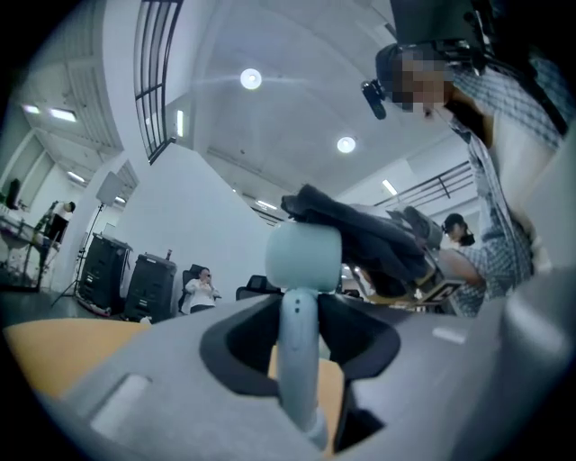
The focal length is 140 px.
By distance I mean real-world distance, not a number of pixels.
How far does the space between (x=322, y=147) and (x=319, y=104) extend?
4.293 feet

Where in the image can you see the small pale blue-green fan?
(304, 257)

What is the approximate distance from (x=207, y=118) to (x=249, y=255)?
4105 millimetres

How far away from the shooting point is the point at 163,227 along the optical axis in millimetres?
1733

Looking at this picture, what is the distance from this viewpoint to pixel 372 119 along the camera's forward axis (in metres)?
2.77

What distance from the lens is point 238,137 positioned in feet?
12.76

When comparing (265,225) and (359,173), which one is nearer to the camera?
(265,225)

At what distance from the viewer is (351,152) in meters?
3.82

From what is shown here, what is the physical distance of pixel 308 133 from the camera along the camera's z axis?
141.70 inches

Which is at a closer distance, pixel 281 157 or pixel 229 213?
pixel 229 213

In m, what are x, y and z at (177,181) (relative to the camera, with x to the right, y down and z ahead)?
(-2.111, -0.903, 2.037)

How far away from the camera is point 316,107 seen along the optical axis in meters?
2.89

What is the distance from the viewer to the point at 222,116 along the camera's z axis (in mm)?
3212

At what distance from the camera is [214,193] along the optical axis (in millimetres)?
2446

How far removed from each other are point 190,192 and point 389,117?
200.04 inches

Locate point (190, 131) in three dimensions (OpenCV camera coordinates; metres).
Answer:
(-2.812, -2.743, 2.807)

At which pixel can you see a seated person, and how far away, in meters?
(201, 288), 1.634 meters

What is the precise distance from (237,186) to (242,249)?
444.0 centimetres

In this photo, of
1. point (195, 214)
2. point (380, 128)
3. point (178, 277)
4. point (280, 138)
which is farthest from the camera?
point (280, 138)

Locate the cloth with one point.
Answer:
(360, 230)
